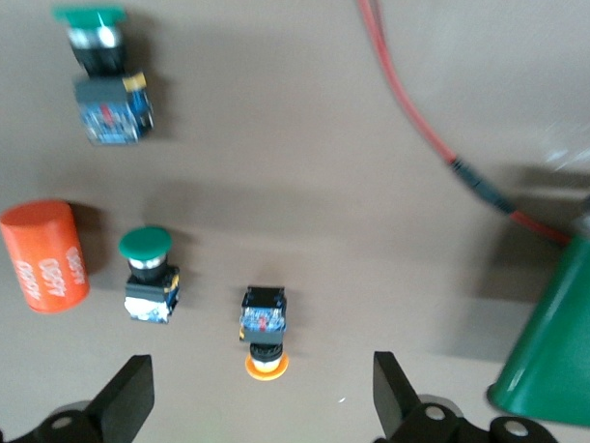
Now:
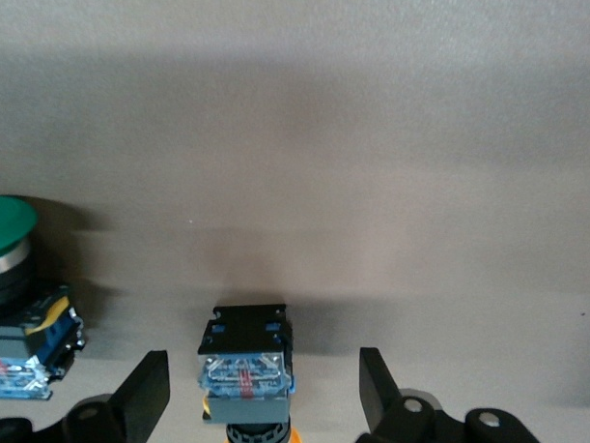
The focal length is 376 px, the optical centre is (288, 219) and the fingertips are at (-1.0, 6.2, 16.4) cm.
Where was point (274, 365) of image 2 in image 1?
[276, 315]
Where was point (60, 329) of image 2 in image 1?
[173, 290]
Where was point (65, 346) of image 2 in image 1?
[174, 299]
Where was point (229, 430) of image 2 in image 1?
[251, 346]
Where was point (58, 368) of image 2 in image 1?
[171, 309]
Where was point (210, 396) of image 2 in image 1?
[244, 328]
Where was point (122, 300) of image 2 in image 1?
[201, 278]
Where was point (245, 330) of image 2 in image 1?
[264, 298]
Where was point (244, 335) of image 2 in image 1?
[263, 300]
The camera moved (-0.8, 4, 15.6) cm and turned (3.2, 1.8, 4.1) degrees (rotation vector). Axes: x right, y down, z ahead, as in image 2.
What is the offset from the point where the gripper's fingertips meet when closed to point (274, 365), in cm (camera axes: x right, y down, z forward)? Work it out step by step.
Same point in image 1: (276, 315)
Lens distortion: small
Without the rotation = (276, 315) rotated by (-3.2, -1.8, -4.1) degrees = (272, 339)
Parallax in y = 339 - 365 = -26 px
Pixels from centre = 339 - 219 = 120 px
Depth = (focal length · move down - pixels from centre · move ahead) / parallax = (376 · 4 - 120 · 15.6) / (-26) = (1504 - 1872) / (-26) = -368 / (-26) = 14.2 cm
Right of the camera = (x - centre x) · depth / focal length = (274 - 288) · 14.2 / 376 = -0.5 cm
Down from the camera = (y - centre y) · depth / focal length = (365 - 219) · 14.2 / 376 = 5.5 cm
From the fingertips = (right, down, depth) - fingertips = (-0.5, 5.5, 14.2) - (-1.0, 6.2, 16.4) = (0.5, -0.7, -2.2) cm
Between the fingers? yes
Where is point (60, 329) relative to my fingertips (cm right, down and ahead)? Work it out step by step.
Same point in image 1: (173, 290)
Lens distortion: small
Without the rotation = (173, 290) rotated by (-3.2, -1.8, -4.1) degrees = (165, 322)
Parallax in x = 165 - 60 = 105 px
Pixels from centre = 165 - 288 = -123 px
Depth = (focal length · move right - pixels from centre · move ahead) / parallax = (376 · (-0.8) - (-123) · 15.6) / 105 = (-300.8 - (-1918.8)) / 105 = 1618 / 105 = 15.4 cm
Right of the camera ≈ -9.5 cm
Down from the camera ≈ 4.5 cm
From the fingertips = (right, down, depth) - fingertips = (-9.5, 4.5, 15.4) - (-1.0, 6.2, 16.4) = (-8.5, -1.7, -1.0) cm
Between the fingers? no
